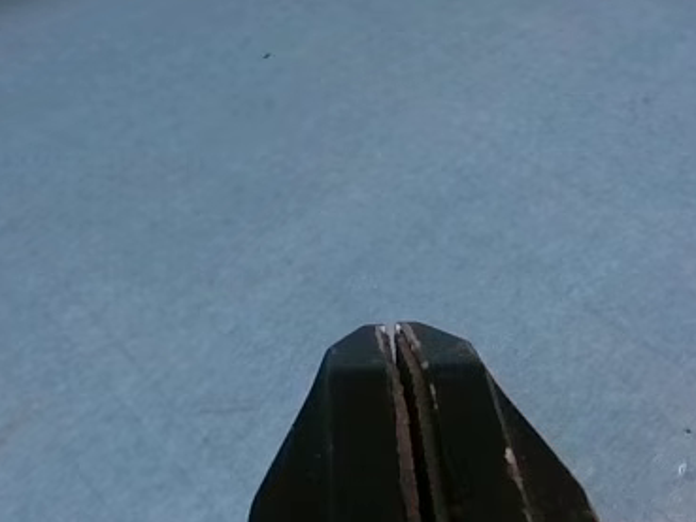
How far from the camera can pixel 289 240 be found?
0.247 meters

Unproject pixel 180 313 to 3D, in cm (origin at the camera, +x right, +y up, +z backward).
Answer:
(-5.2, -1.6, -23.1)

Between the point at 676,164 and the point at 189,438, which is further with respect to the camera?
the point at 676,164

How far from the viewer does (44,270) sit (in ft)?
0.816

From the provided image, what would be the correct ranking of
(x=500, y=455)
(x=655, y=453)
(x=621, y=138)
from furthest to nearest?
(x=621, y=138), (x=655, y=453), (x=500, y=455)

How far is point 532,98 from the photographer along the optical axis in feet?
0.953

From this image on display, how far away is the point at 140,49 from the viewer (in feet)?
1.102

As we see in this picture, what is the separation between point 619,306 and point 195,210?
0.142 metres

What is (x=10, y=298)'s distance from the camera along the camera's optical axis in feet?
0.795

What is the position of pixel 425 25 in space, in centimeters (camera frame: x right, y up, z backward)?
(3.4, 10.5, -33.0)

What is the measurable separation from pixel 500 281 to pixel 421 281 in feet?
0.078

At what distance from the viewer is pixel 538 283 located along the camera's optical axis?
229 mm

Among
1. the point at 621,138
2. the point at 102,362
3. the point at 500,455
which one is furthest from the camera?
the point at 621,138

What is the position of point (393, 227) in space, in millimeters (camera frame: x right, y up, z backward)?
(15, 11, -248)

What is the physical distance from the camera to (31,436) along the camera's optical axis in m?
0.207

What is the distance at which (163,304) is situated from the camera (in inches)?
9.20

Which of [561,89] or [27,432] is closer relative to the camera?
[27,432]

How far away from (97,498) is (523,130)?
0.191 m

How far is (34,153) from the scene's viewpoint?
0.291 meters

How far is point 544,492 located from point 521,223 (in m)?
0.186

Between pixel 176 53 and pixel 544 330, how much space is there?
20.8 centimetres

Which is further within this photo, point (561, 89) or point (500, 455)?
point (561, 89)

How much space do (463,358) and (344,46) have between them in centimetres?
26.2
